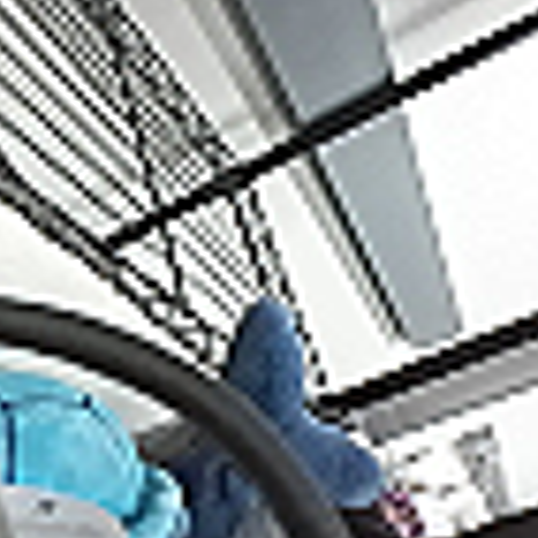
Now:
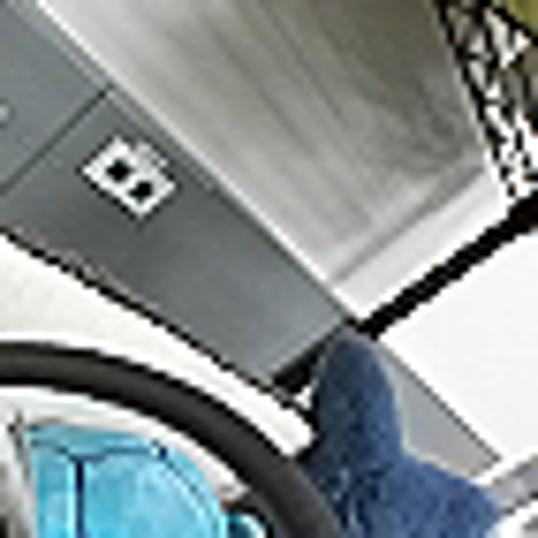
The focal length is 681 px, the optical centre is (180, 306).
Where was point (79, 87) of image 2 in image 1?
out of view
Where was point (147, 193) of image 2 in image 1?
out of view
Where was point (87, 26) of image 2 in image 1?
out of view
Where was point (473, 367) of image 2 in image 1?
[472, 204]
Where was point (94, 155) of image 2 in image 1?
out of view
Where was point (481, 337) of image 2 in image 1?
[489, 168]
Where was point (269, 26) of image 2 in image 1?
out of view
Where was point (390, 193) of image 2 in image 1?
out of view
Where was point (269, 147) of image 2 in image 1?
out of view
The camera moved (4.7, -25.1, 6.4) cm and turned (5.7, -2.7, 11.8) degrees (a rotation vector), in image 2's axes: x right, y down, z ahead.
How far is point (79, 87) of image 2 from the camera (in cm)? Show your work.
Match in image 1: out of view, so can't triangulate
Depth by eye ≈ 40.9 cm
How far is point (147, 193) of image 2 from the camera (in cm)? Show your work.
Match in image 1: out of view, so can't triangulate
Depth by eye ≈ 48.4 cm
